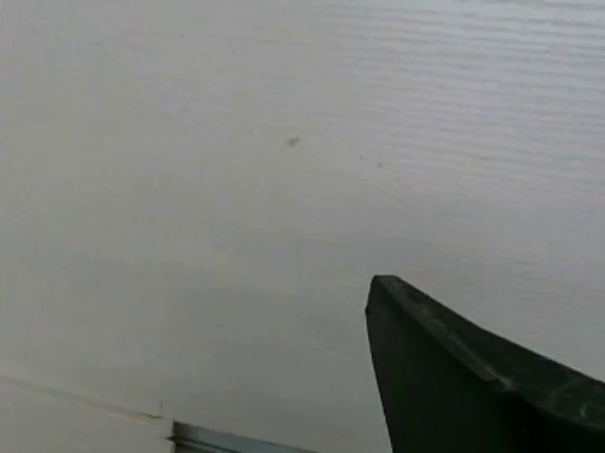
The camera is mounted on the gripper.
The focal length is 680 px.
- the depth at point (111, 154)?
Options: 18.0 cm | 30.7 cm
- 30.7 cm
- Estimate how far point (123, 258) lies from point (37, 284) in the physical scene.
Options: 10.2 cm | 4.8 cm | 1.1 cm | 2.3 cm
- 4.8 cm
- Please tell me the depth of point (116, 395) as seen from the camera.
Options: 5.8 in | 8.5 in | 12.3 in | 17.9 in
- 12.3 in
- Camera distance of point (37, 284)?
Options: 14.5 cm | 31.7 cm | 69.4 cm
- 31.7 cm
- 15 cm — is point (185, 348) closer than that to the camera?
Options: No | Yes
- No
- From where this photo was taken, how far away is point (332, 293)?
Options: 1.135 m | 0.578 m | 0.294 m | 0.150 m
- 0.294 m
